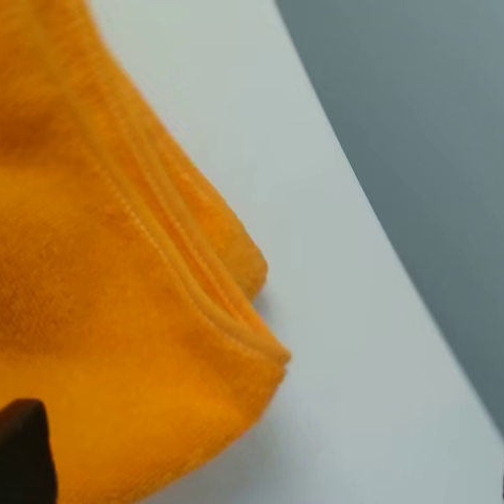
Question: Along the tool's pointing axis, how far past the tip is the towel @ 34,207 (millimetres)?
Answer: 107 mm

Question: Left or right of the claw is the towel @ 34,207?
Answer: Left

